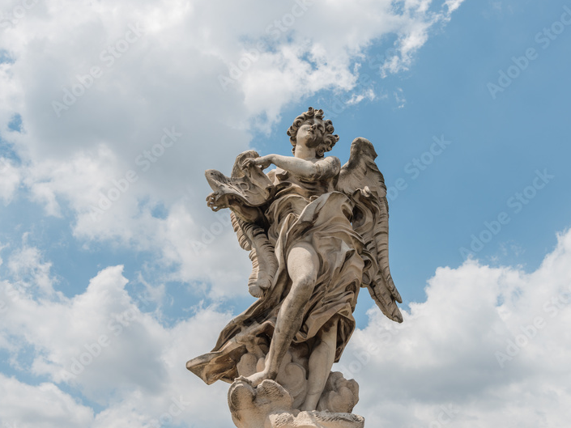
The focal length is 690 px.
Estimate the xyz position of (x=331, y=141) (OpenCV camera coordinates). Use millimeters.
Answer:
(584, -913, 8669)

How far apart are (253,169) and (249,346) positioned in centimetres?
210

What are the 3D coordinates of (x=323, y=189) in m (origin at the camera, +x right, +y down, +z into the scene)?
(0.45, -0.29, 8.17)

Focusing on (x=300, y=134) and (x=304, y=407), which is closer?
(x=304, y=407)

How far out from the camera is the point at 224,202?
8.10m

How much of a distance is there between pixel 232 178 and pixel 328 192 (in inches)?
47.2

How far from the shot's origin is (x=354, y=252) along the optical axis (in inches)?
303

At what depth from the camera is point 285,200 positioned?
8.06 meters

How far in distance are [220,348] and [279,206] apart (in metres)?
1.76

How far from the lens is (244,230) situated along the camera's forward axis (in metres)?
8.27

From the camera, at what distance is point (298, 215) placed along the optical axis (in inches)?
312

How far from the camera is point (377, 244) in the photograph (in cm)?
827

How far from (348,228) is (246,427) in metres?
2.49

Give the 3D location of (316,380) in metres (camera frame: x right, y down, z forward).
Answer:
(0.32, 1.74, 7.17)

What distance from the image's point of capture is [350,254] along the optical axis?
25.1 feet

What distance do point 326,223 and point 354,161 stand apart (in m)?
1.17

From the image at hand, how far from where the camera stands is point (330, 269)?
7475 mm

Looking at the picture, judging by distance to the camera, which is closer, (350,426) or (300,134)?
(350,426)

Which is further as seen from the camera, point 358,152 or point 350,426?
point 358,152

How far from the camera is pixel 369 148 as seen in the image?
8.66 m

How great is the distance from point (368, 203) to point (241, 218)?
154cm
